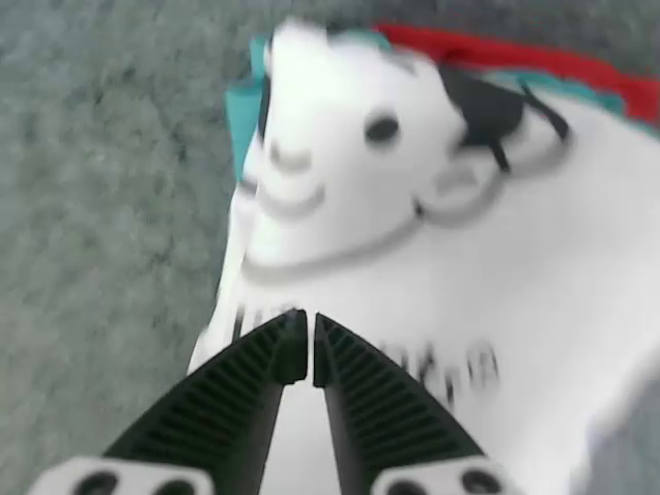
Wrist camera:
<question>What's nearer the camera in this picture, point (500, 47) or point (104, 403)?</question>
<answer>point (500, 47)</answer>
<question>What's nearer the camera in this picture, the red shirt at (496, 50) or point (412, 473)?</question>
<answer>point (412, 473)</answer>
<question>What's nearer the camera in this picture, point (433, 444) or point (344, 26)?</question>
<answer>point (433, 444)</answer>
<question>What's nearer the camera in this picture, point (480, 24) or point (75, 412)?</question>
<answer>point (480, 24)</answer>
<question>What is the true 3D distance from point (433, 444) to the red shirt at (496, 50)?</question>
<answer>169 millimetres</answer>
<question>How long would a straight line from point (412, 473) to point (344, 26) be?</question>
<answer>172 millimetres</answer>
